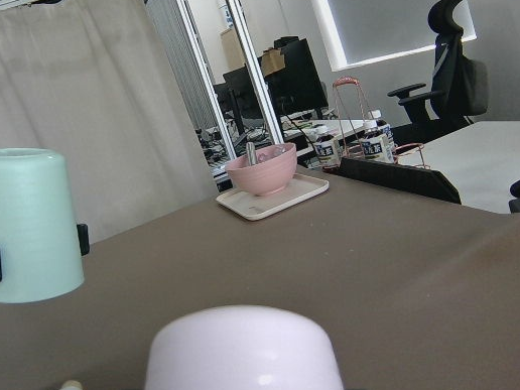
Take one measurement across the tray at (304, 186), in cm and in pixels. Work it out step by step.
Actual size ≈ 26.2 cm
Edges: (228, 207), (327, 184)
Size in pixels = √((327 − 228)² + (207 − 184)²) = 102 px
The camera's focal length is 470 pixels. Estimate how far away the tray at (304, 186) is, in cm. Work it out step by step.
Depth = focal length × actual size / size in pixels = 470 × 26.2 / 102 = 120.7 cm
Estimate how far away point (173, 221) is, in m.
1.282
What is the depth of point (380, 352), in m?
0.495
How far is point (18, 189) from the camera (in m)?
0.314
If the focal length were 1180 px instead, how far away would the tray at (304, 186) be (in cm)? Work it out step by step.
Depth = focal length × actual size / size in pixels = 1180 × 26.2 / 102 = 303.1 cm
